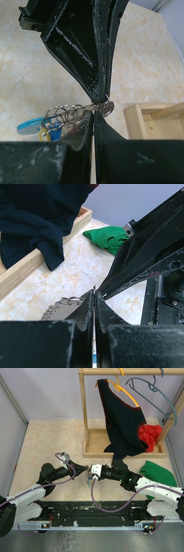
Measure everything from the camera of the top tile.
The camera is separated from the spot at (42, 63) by 35 cm.
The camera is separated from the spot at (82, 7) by 13 cm.
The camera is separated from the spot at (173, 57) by 63 cm.
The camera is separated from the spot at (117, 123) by 37 cm.
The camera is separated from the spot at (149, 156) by 3 cm.
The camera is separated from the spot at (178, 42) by 67 cm.
